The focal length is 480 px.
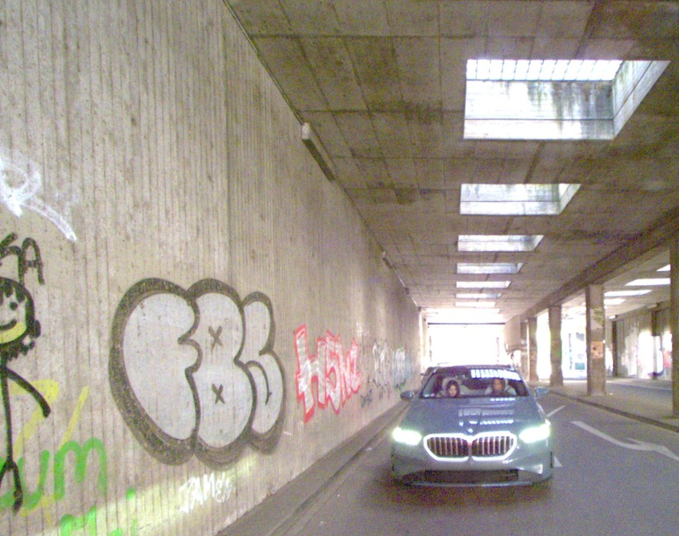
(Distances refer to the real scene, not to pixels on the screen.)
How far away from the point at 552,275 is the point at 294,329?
13.8 m

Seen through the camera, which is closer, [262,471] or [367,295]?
[262,471]

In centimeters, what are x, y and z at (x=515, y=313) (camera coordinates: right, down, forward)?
(1224, 289, 3190)

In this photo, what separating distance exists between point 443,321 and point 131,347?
4118cm

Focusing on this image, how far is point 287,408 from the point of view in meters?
6.20

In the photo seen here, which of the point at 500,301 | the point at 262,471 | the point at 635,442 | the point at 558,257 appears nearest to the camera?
the point at 262,471

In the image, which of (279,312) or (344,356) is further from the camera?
(344,356)

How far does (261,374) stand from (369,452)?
434 cm

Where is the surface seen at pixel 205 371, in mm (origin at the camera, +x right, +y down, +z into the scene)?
(-1101, 901, 4429)

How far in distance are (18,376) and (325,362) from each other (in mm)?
5579

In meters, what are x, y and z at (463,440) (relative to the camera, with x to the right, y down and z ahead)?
(1.29, 1.79, 4.73)

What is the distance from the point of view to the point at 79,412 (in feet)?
10.0

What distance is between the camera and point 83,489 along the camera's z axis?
118 inches

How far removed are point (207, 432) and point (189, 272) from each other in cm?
136

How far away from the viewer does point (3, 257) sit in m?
2.80

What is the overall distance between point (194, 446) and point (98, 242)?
1.72 meters

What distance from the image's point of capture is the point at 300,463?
6.50m

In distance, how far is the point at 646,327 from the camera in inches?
1149

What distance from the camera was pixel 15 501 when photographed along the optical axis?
8.55ft

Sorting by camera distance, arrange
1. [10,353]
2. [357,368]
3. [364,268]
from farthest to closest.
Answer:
1. [364,268]
2. [357,368]
3. [10,353]

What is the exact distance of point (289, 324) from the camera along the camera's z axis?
21.6ft

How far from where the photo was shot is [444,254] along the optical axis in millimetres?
14753

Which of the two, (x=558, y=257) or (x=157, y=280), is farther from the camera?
(x=558, y=257)
